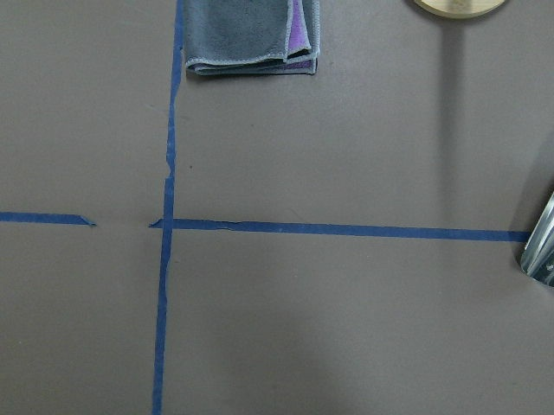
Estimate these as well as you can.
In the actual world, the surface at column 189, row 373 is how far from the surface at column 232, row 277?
10.4 centimeters
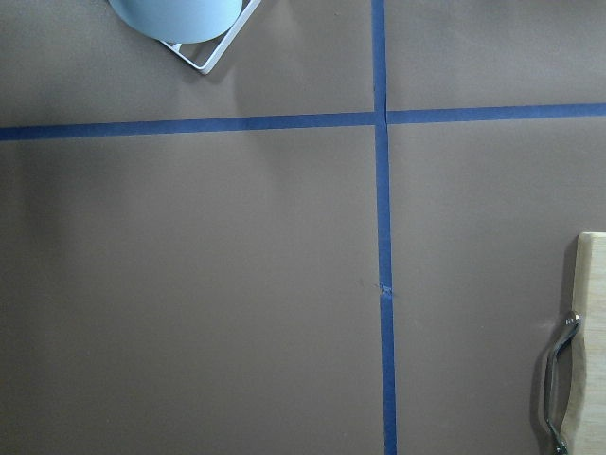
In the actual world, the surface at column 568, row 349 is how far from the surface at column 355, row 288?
17.4 centimeters
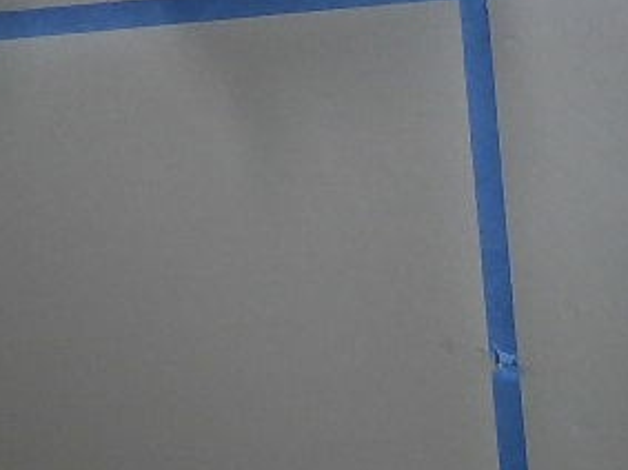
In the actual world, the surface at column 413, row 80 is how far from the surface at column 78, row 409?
16.6 centimeters
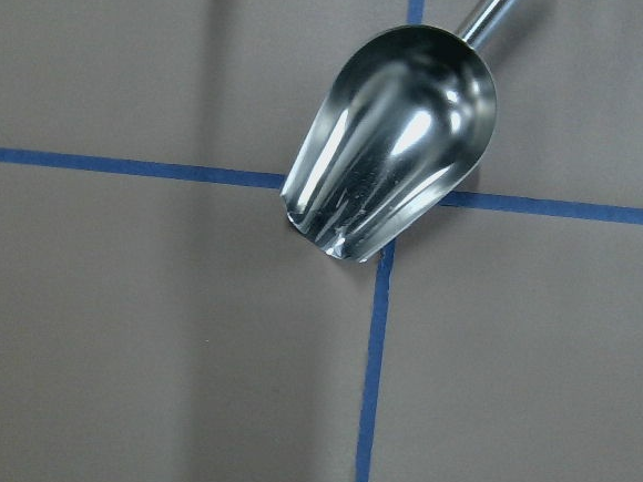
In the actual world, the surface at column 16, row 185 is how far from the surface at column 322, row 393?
25.7 centimeters
